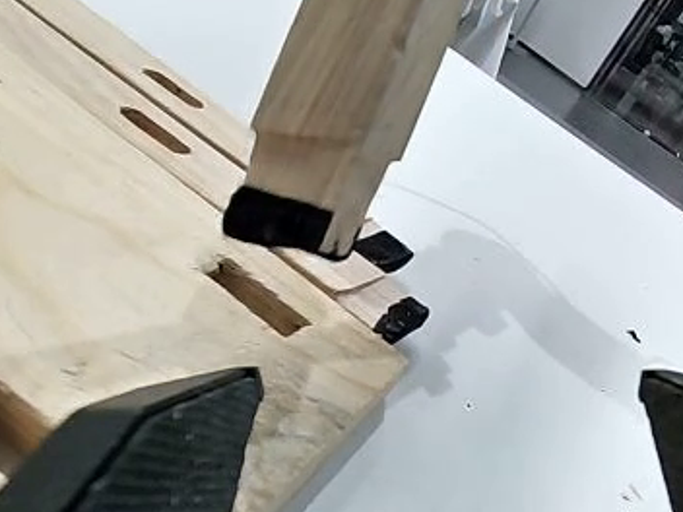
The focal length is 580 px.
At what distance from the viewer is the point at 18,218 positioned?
18.6 cm

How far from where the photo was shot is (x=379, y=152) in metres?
0.158

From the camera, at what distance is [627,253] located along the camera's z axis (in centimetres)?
46.5

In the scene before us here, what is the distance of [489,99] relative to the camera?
2.114ft

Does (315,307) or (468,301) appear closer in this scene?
(315,307)

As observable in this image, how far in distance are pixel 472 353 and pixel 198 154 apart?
144mm

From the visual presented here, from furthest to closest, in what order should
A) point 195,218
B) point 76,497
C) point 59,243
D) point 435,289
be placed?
point 435,289 → point 195,218 → point 59,243 → point 76,497

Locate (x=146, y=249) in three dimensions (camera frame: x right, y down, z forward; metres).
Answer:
(-0.059, -0.001, 0.197)

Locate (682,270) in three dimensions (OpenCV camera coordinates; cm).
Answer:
(30.5, 1.0, 49.2)

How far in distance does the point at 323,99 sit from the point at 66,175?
0.101 meters

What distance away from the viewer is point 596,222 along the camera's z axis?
49.4 cm

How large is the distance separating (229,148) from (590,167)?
466mm

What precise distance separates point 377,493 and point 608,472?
0.392 ft

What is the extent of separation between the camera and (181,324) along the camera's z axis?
17.6cm

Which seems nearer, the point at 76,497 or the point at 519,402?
the point at 76,497

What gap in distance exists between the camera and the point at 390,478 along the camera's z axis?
0.614 ft

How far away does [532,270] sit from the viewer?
362 mm

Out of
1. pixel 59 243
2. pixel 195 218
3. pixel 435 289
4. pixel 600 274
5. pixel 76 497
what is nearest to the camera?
pixel 76 497

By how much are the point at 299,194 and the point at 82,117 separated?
0.129 metres

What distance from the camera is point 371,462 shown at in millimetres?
190

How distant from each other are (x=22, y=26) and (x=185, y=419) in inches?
10.14

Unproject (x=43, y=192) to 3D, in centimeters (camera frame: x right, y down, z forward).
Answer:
(-8.7, -1.7, 20.0)
